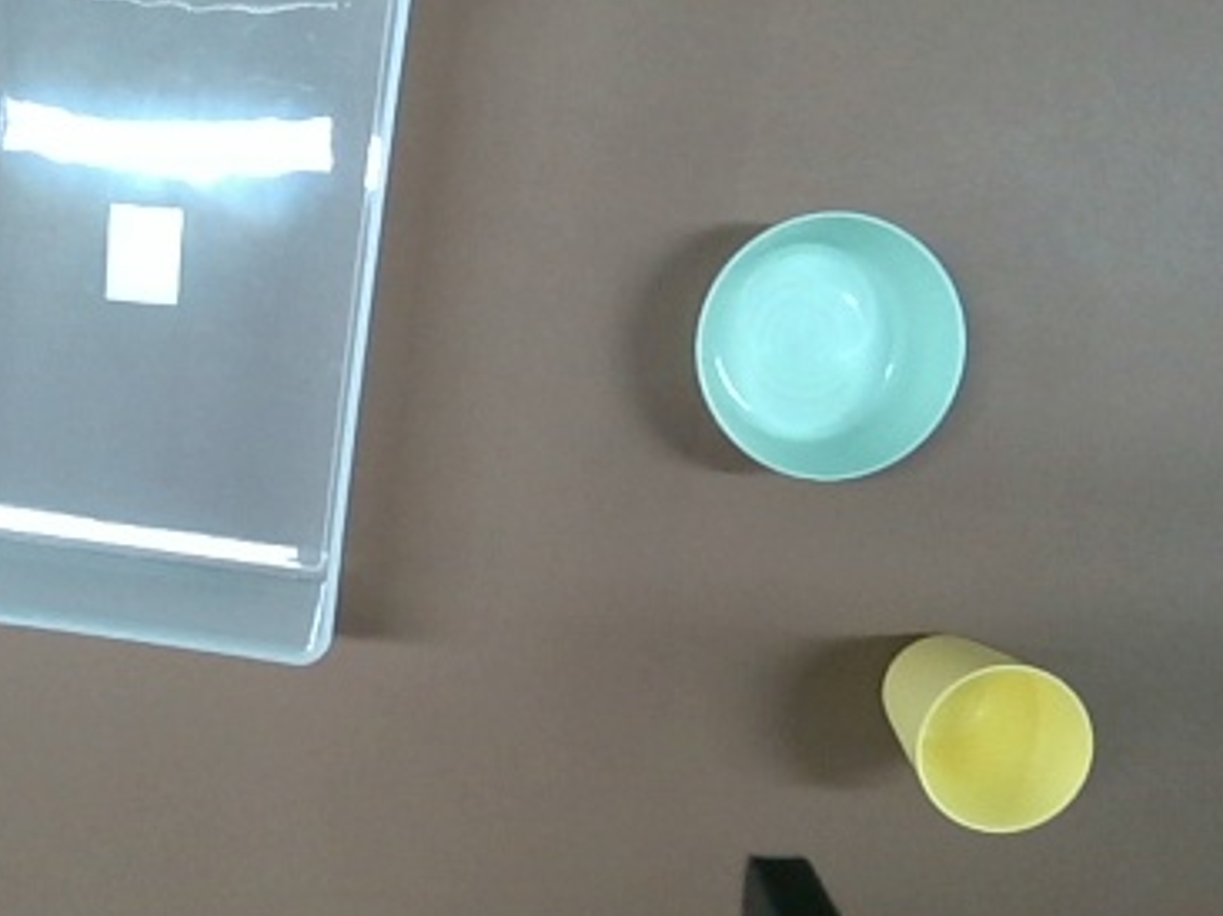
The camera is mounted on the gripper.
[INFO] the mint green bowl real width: 12 centimetres
